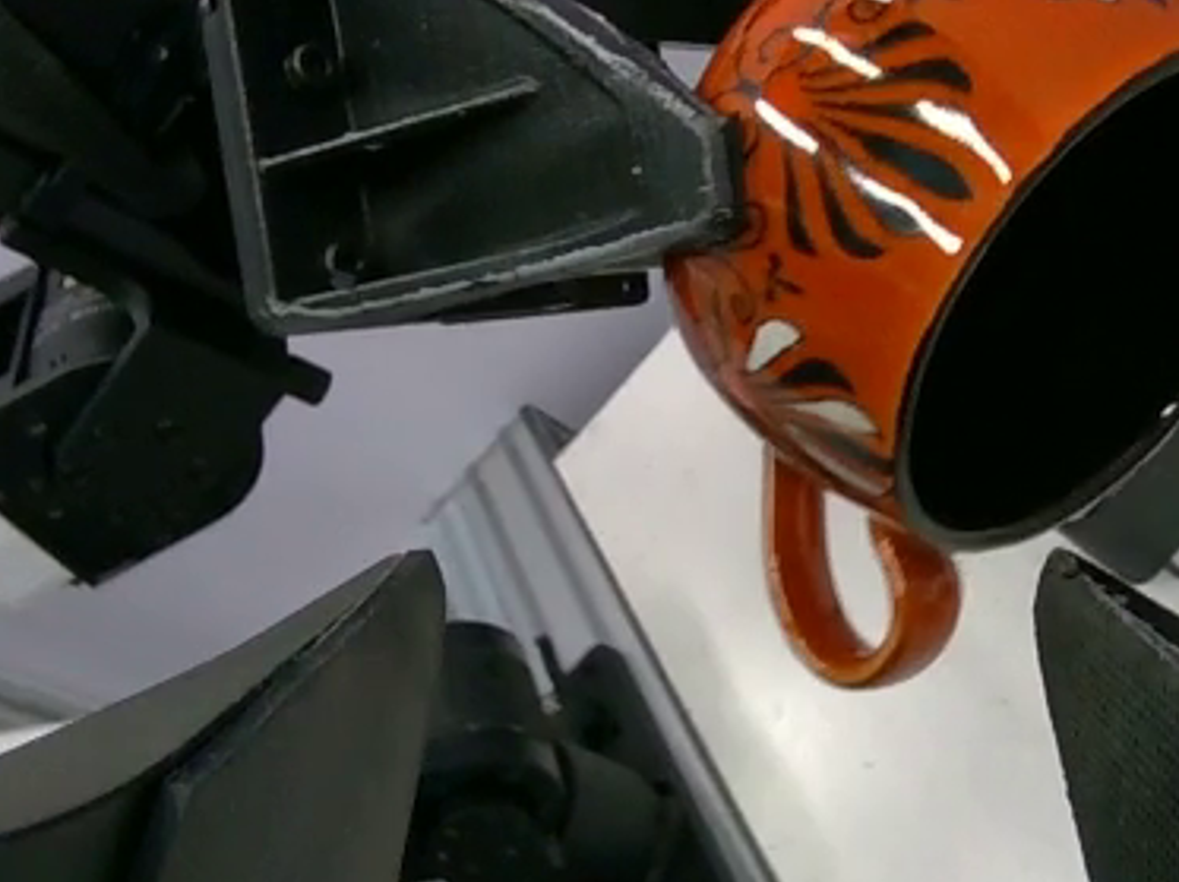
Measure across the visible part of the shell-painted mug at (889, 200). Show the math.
Actual size ≈ 7.9 cm
Endpoints: (728, 39), (1142, 453)
Size in the image = √((1142 - 728)² + (453 - 39)²) = 585 px
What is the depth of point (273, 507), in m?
0.698
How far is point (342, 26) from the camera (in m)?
0.185
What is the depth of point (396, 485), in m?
0.723
